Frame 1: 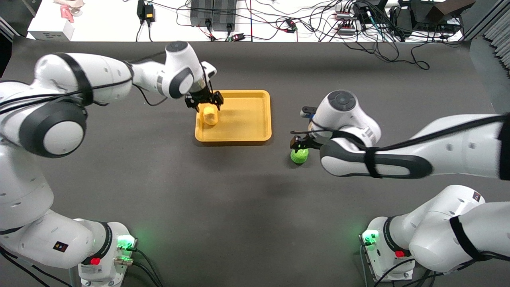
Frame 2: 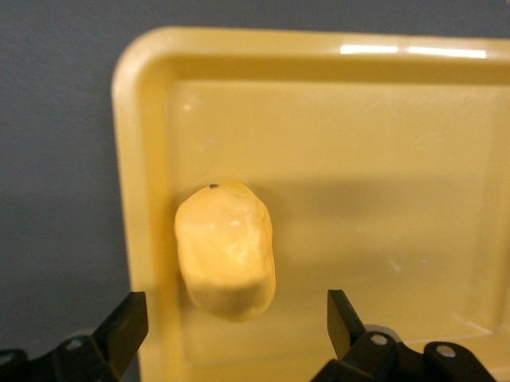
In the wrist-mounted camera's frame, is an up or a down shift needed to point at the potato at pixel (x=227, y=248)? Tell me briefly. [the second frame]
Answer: Up from the camera's view.
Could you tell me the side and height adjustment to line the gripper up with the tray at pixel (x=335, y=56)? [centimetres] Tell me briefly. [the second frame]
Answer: You'd go 5.8 cm right and 14.5 cm up.
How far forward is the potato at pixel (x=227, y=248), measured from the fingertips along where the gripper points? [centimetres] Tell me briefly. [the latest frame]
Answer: About 1.2 cm.
